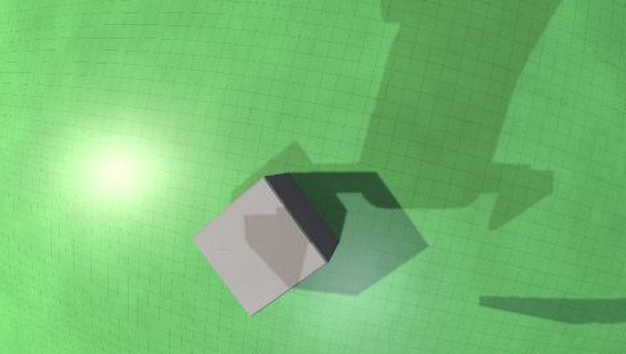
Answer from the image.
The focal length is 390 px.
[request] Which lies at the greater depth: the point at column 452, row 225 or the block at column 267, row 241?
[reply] The point at column 452, row 225.
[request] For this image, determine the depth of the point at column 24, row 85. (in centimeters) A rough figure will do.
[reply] ~24 centimeters.
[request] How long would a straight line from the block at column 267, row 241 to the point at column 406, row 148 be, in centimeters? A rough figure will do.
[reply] ~8 centimeters.
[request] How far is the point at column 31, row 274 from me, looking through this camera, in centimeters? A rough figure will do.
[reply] ~24 centimeters.
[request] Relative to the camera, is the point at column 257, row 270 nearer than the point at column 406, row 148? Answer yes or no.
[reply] Yes.
